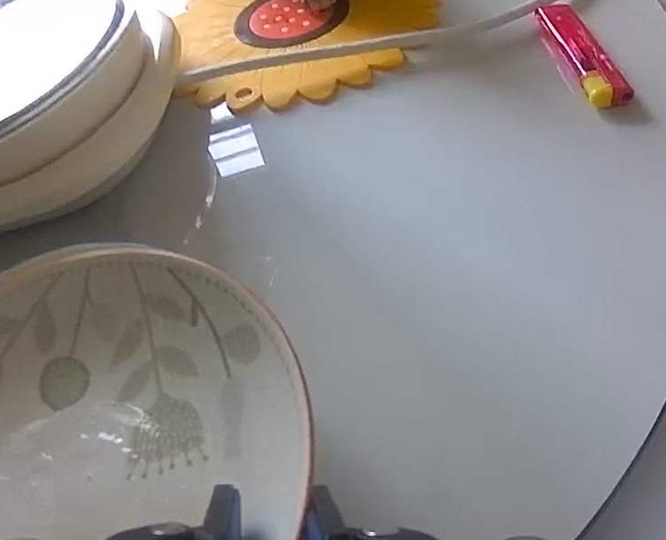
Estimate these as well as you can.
[request] The spot at (7, 213) is how far from the camera?
[reply] 30.3 centimetres
[request] Depth estimate for the spot at (450, 76), please.
[reply] 33.8 centimetres
[request] How far away does the spot at (165, 499) sit from the point where this was shot?
[reply] 17.3 centimetres
[request] Is the spot at (55, 243) or the spot at (653, 189) the nearer one?
[reply] the spot at (653, 189)
[request] From this vantage point, how far off is the spot at (429, 432)?
[reply] 22.8 centimetres
[request] What's the distance to the spot at (50, 96) from the camera position?
[reply] 29.1 centimetres
